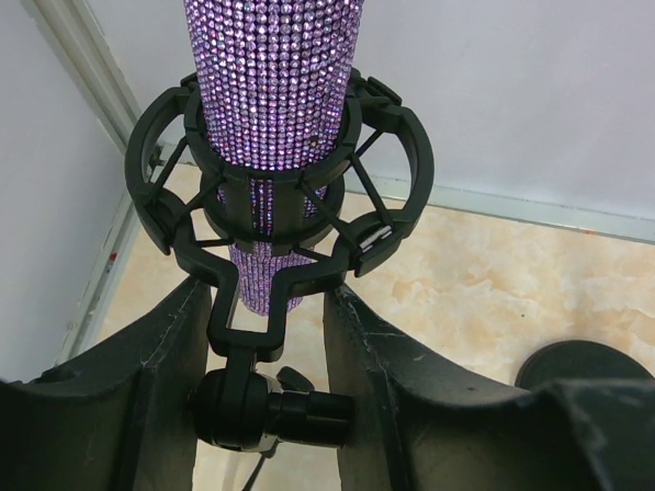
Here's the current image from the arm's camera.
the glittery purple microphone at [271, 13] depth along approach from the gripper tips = 0.010 metres
